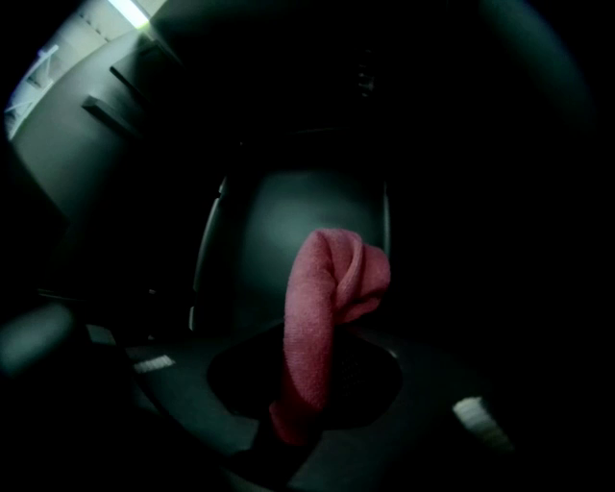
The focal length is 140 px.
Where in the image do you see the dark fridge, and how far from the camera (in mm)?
(288, 211), 198 mm

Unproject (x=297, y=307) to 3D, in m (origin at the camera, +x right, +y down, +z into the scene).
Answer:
(-0.007, 0.032, 0.072)

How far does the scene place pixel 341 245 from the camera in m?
0.096

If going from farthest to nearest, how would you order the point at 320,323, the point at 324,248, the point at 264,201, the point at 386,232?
1. the point at 264,201
2. the point at 386,232
3. the point at 324,248
4. the point at 320,323

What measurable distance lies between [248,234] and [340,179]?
15.6cm

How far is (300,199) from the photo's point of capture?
0.198 m

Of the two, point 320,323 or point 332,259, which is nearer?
point 320,323

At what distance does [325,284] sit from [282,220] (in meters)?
0.140

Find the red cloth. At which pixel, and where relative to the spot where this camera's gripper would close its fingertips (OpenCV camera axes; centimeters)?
[322, 298], offset (1.3, -2.6, -3.2)

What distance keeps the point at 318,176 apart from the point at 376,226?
108 millimetres

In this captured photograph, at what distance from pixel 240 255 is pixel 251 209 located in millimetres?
74

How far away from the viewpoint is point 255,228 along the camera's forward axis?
205 mm

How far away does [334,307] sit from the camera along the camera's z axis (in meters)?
0.083

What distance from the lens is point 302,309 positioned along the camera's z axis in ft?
0.232

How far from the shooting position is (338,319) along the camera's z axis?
89 mm

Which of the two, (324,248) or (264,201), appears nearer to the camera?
(324,248)

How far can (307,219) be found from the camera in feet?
0.622

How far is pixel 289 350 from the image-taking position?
0.065m

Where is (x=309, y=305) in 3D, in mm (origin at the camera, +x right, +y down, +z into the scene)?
(0, 29, 71)
